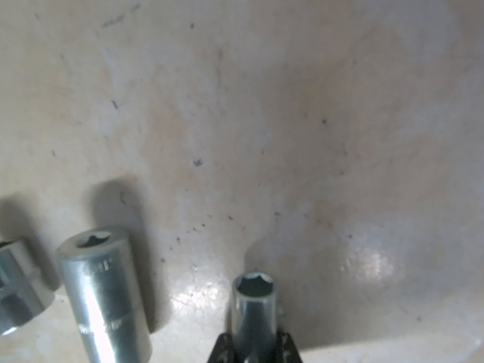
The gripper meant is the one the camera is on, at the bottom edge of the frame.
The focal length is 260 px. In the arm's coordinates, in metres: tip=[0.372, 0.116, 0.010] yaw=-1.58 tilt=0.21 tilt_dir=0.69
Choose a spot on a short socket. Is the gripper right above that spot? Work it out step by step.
Short socket: pixel (2, 287)
Where the gripper would land: (247, 348)
Gap right in the picture: about -0.077 m
Gap up in the picture: about 0.027 m
Picture right, in the arm's axes = (cos(yaw), sin(yaw)) = (cos(-1.58), sin(-1.58)) = (-0.009, -1.000)
Picture up, in the arm's axes = (-sin(yaw), cos(yaw)) = (1.000, -0.009)
Move = gap right * picture right + gap up * picture up = -0.077 * (-0.009, -1.000) + 0.027 * (1.000, -0.009) = (0.028, 0.077) m
Target = tip + move = (0.372, 0.116) + (0.028, 0.077) = (0.400, 0.193) m
Distance to move = sqrt(0.028^2 + 0.077^2) = 0.082 m
Lined up (within 0.02 m)? 0.082 >= 0.02, so no
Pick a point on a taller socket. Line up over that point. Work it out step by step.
Taller socket: pixel (102, 307)
Where the gripper would land: (247, 348)
Gap right in the picture: about -0.041 m
Gap up in the picture: about 0.026 m
Picture right, in the arm's axes = (cos(yaw), sin(yaw)) = (cos(-1.58), sin(-1.58)) = (-0.009, -1.000)
Picture up, in the arm's axes = (-sin(yaw), cos(yaw)) = (1.000, -0.009)
Move = gap right * picture right + gap up * picture up = -0.041 * (-0.009, -1.000) + 0.026 * (1.000, -0.009) = (0.026, 0.041) m
Target = tip + move = (0.372, 0.116) + (0.026, 0.041) = (0.398, 0.157) m
Distance to move = sqrt(0.026^2 + 0.041^2) = 0.049 m
Lined up to begin with (within 0.02 m)? 0.049 >= 0.02, so no
